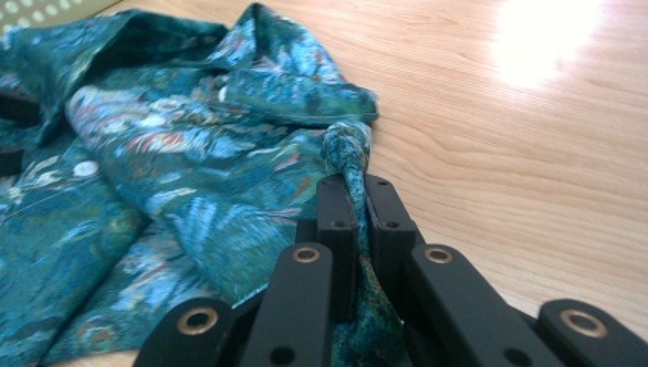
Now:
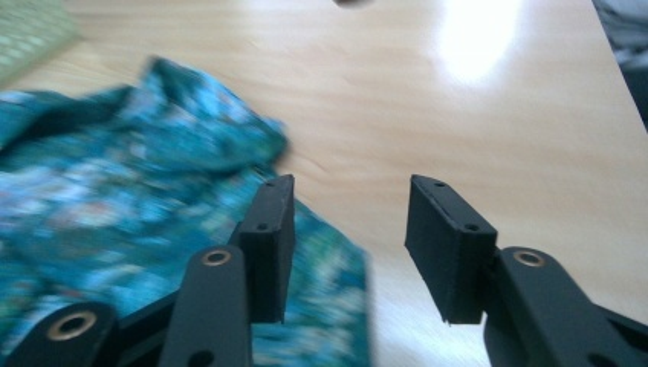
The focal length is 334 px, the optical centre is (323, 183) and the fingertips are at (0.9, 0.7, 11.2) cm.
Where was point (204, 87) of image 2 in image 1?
[298, 41]
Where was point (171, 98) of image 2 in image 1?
[261, 49]
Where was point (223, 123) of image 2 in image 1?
[315, 81]
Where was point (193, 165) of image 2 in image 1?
[273, 116]
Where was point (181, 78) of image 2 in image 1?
[275, 28]
